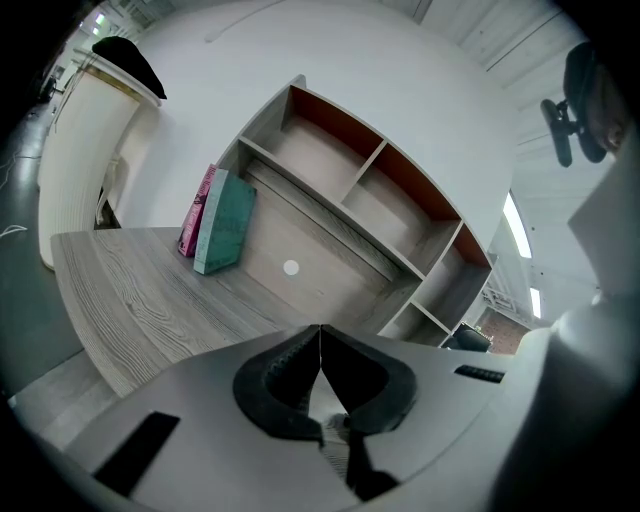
Query: With the pink book at (x=195, y=210) as zero, what's the depth of the spot at pixel (x=240, y=183)?
Result: around 4.8 centimetres
Query: What's the depth of the spot at pixel (x=207, y=267) in this frame?
Result: around 32.5 centimetres
Query: Pick the nearer of the spot at pixel (x=187, y=274) and the spot at pixel (x=440, y=302).
Result: the spot at pixel (x=187, y=274)
Query: the depth at the spot at pixel (x=299, y=315)?
Result: around 48.2 centimetres
Query: So how far away from us is the spot at pixel (x=268, y=316) in this picture?
Result: around 37.9 centimetres
Query: How far do you reckon the spot at pixel (x=268, y=316) is from the pink book at (x=195, y=210)?
Result: around 32.7 centimetres
Query: Can you tell how far the spot at pixel (x=328, y=240) is from the camera?
Result: around 46.7 centimetres
Query: How far apart are the spot at pixel (x=299, y=315) and the spot at pixel (x=187, y=274) in real space, point to point?
Result: around 34.9 centimetres
